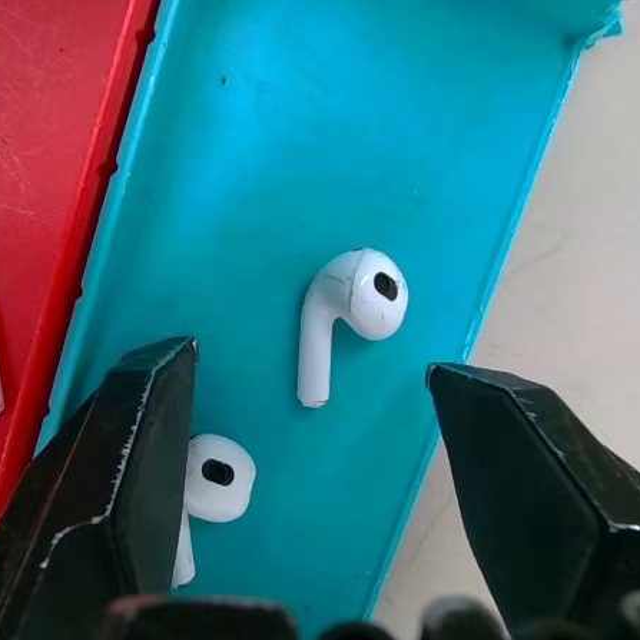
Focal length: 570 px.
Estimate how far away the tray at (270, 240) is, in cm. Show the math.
Physical size ~ 7.7 cm
Endpoints: (114, 175), (479, 328)
Apparent size = sqrt((479 - 114)**2 + (328 - 175)**2) = 396 px
Distance from the camera = focal length * physical size / apparent size = 570 * 7.7 / 396 = 11.1 cm
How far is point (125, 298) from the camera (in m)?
0.101
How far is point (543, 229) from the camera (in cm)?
12.5
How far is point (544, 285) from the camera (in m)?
0.126
